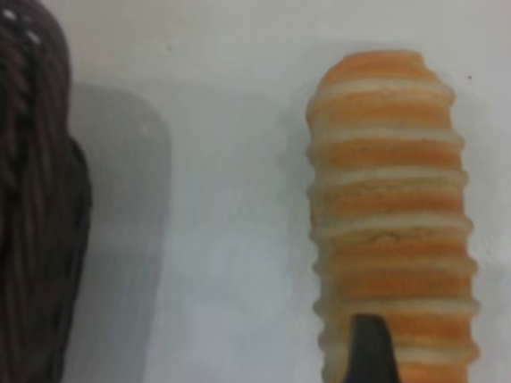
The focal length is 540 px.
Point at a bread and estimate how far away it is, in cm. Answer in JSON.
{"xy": [389, 205], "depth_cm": 21.0}
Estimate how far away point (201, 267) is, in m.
0.249
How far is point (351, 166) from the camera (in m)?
0.218
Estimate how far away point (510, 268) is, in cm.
24.1
